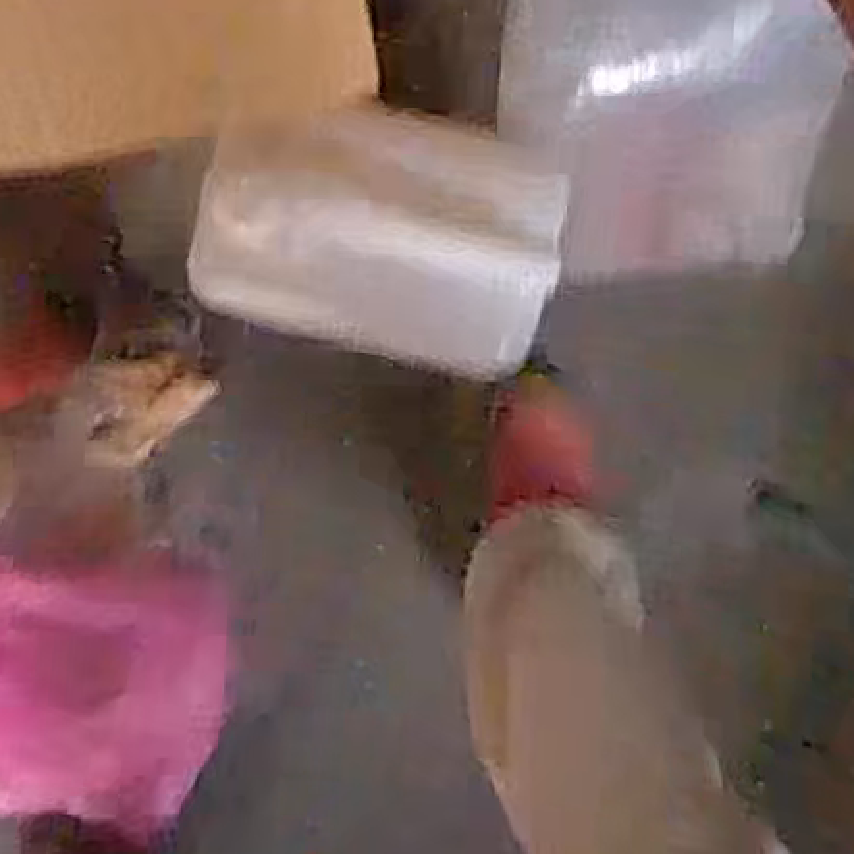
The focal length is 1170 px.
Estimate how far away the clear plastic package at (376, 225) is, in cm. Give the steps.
Edge pixels: (200, 186), (558, 277)
Actual size ≈ 25.8 cm
Apparent size = √((558 − 200)² + (277 − 186)²) = 369 px
Distance = focal length × actual size ÷ apparent size = 1170 × 25.8 ÷ 369 = 81.8 cm
